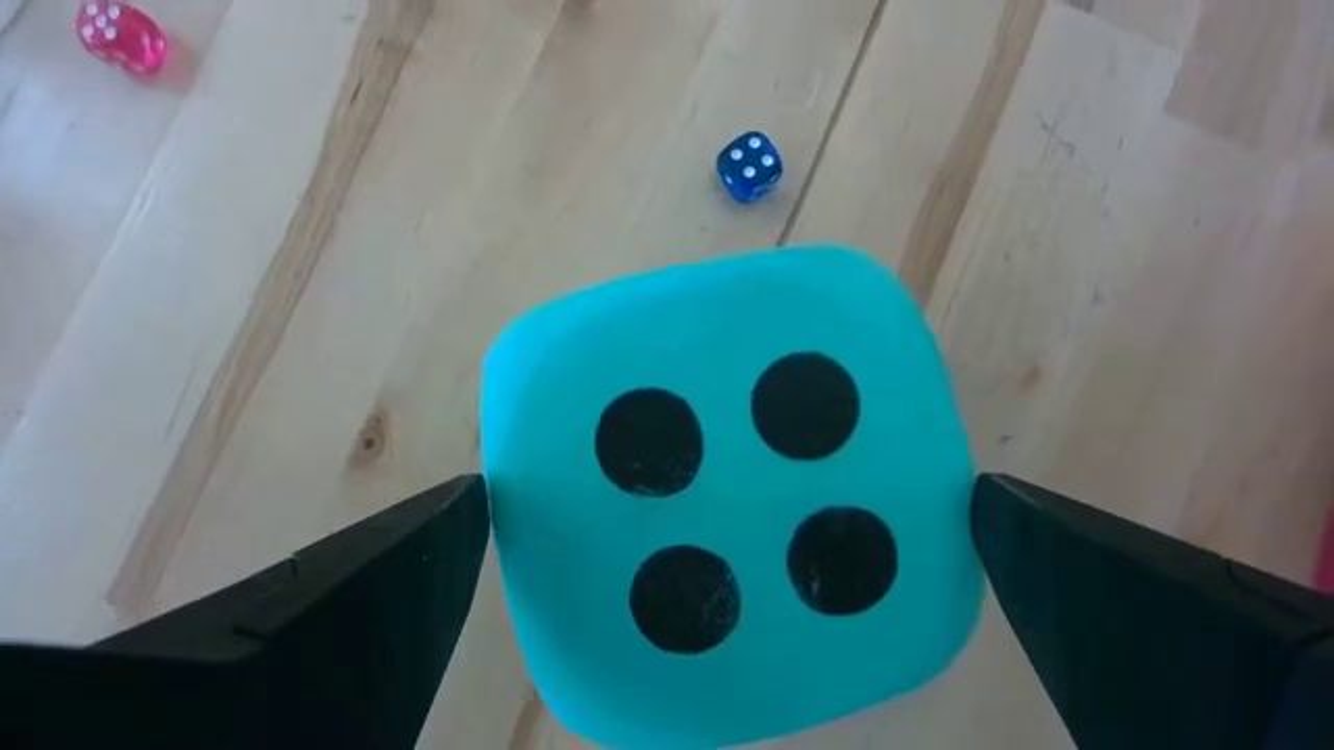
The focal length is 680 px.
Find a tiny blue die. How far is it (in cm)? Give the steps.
Position in the image: (747, 159)
Endpoints: (726, 190), (772, 144)
Apparent span = sqrt((772 - 726)**2 + (190 - 144)**2) = 65 px
Physical span ~ 1.7 cm
Depth = focal length * physical span / apparent span = 680 * 1.7 / 65 = 17.8 cm
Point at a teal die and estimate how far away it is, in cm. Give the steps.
Position in the image: (730, 465)
Endpoints: (496, 547), (968, 452)
Apparent span = sqrt((968 - 496)**2 + (547 - 452)**2) = 481 px
Physical span ~ 8.0 cm
Depth = focal length * physical span / apparent span = 680 * 8.0 / 481 = 11.3 cm
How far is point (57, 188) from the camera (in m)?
0.189
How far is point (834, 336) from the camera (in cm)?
11.4
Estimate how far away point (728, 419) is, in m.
0.113
